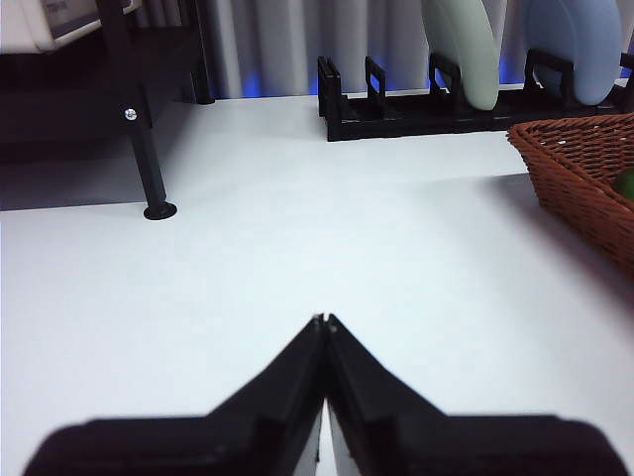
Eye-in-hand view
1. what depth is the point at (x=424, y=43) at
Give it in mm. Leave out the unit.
742
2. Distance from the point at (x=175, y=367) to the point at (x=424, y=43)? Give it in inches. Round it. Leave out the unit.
26
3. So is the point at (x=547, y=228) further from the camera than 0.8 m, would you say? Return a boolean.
false
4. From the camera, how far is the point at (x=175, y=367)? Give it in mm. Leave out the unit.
260
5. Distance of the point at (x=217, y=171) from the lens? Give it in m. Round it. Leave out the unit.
0.50
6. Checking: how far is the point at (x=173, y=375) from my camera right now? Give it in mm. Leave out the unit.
255
